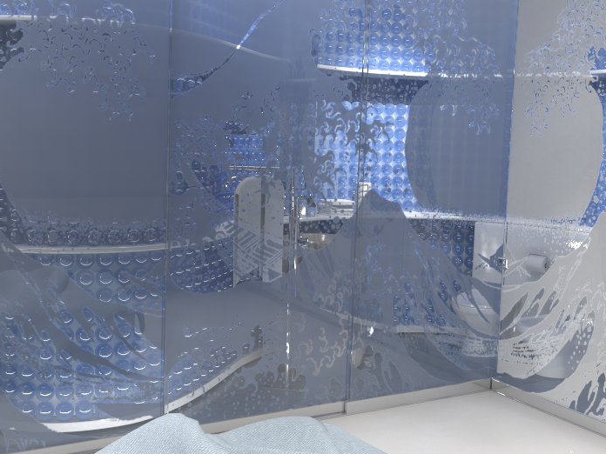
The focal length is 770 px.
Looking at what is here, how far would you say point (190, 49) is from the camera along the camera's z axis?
3529mm

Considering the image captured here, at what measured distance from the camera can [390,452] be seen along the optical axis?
3710mm

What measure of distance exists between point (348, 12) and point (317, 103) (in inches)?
19.6

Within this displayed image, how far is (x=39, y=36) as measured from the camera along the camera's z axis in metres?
3.21

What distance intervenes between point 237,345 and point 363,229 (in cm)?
91

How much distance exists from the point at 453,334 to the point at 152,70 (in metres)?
2.30

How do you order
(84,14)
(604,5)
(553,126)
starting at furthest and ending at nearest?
1. (553,126)
2. (604,5)
3. (84,14)

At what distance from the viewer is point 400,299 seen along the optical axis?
14.1 feet

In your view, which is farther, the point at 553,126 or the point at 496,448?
the point at 553,126

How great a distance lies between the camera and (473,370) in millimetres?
4636

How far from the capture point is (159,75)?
349cm

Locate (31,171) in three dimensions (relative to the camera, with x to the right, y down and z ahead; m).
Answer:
(-1.16, -0.24, 3.25)

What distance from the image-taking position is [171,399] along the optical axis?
3.68 metres

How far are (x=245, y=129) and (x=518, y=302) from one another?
6.36 feet

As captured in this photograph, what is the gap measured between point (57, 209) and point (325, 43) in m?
1.56

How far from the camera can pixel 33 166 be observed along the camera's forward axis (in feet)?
10.7

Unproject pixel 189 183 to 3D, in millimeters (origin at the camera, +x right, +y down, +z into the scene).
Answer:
(-533, -202, 3601)

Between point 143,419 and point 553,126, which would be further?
point 553,126

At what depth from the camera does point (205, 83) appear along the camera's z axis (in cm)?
359

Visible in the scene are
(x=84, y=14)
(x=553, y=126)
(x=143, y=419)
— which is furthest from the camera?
(x=553, y=126)

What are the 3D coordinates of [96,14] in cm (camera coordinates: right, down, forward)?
(-90, -93, 332)

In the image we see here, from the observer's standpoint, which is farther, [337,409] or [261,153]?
[337,409]

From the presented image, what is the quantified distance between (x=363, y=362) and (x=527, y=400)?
102 centimetres
